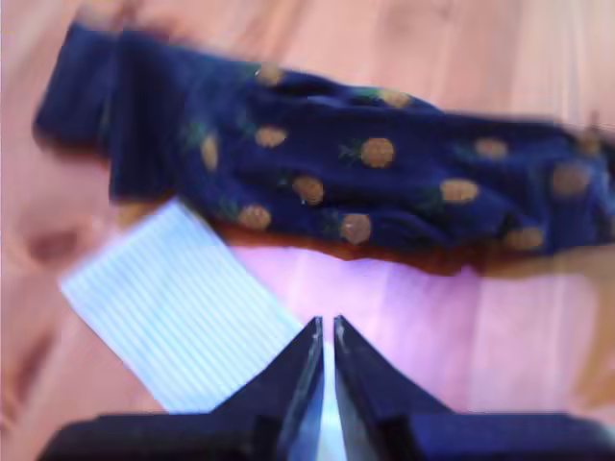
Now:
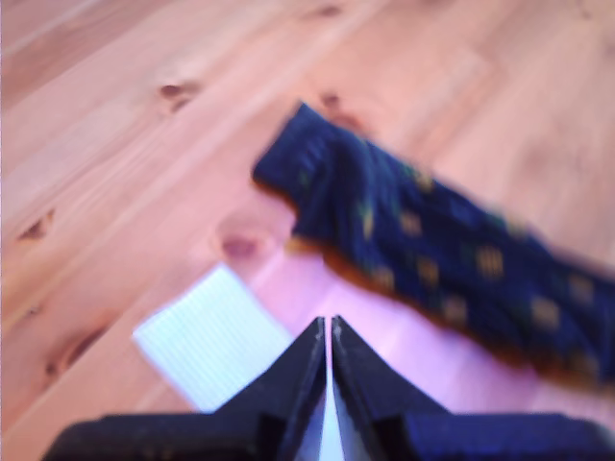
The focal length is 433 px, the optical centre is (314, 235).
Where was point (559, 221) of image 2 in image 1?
[446, 82]
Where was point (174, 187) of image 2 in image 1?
out of view
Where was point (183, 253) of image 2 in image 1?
out of view
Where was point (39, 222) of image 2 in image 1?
out of view
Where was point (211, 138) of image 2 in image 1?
out of view
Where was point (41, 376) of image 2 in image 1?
out of view
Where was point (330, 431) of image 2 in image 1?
hidden
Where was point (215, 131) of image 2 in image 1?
out of view
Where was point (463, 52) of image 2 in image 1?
out of view
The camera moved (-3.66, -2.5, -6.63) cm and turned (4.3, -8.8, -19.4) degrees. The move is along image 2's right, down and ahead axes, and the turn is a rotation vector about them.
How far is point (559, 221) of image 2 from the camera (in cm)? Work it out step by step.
Match in image 1: (446, 82)
Lens distortion: small
With the camera's turn undone = (446, 82) rotated by (-4.3, 8.8, 19.4) degrees = (559, 174)
Shift in y = 174 - 221 = -47 px
Pixels from centre = 174 - 235 = -61 px
Depth = (focal length × move down - pixels from centre × move ahead) / shift = (433 × (-2.5) - (-61) × (-6.63)) / (-47) = (-1082.5 - 404.43) / (-47) = -1486.93 / (-47) = 31.6 cm
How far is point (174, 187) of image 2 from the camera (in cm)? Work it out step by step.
Match in image 1: out of view, so can't triangulate
Estimated depth ≈ 31.1 cm
